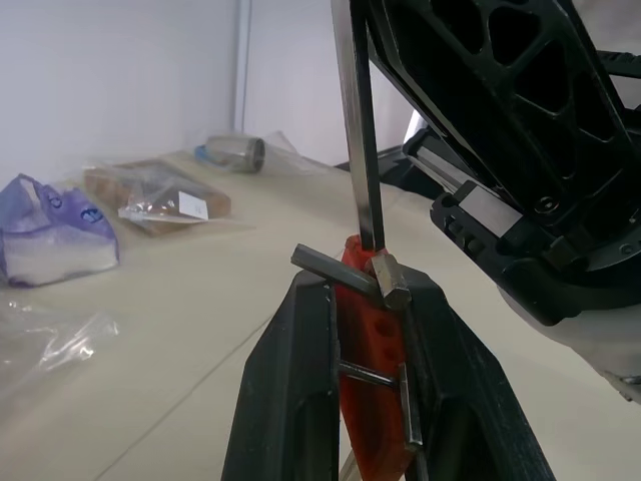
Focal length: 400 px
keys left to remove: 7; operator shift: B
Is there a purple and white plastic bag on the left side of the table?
Yes, a purple and white plastic bag sits on the left side of the table.
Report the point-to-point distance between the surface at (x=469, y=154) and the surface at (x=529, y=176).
About 1.2 centimeters
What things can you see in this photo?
A red holder with metal hex keys, black gripper fingers, another black robot gripper, and several plastic bags on a pale table.
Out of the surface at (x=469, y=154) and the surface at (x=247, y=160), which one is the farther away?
The surface at (x=247, y=160)
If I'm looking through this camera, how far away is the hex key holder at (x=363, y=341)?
About 7.7 centimeters
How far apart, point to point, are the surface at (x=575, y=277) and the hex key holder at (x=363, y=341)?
About 5.3 centimeters
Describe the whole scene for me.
Black gripper fingers hold a red piece with several metal rods or hex keys in it, above a pale tabletop. Another black mechanical gripper reaches in from the right. Plastic bags and wrapped items lie on the table further back, near a white wall.
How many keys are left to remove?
7 keys
